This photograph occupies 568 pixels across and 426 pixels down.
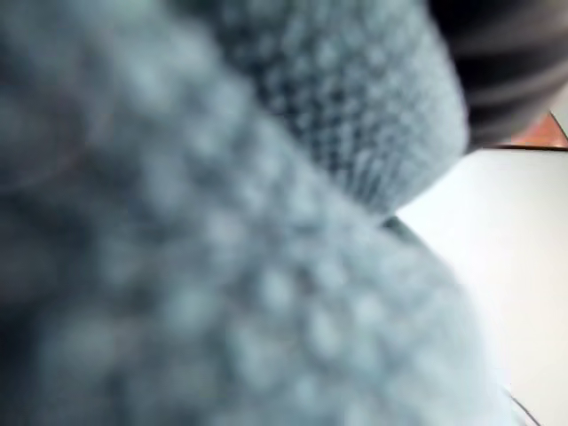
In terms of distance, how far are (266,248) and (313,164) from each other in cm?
2.2

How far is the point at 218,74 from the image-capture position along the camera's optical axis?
5.1 cm

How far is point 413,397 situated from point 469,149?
7.2cm

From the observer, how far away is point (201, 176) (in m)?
0.058

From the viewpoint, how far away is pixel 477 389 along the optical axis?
0.240 ft

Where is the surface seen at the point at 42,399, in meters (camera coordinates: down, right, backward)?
(0.029, -0.040, -0.043)

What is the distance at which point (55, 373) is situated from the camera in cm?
4.4

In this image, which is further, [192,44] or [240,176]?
[240,176]

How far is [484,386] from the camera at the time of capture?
77 mm

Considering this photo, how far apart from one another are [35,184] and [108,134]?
1.6cm

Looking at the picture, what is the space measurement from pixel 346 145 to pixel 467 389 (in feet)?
0.236

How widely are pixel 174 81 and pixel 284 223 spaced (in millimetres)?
36

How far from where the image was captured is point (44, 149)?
5.0 cm

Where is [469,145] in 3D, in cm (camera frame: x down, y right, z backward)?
(-2.2, 5.1, -7.7)

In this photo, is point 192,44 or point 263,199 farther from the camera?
point 263,199

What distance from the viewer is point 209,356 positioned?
0.051 m

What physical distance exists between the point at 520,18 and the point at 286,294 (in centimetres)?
6.5

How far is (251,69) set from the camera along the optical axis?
0.046 meters

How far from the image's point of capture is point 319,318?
0.061 meters

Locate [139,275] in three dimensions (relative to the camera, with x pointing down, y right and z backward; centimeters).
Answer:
(1.1, -3.0, -5.2)
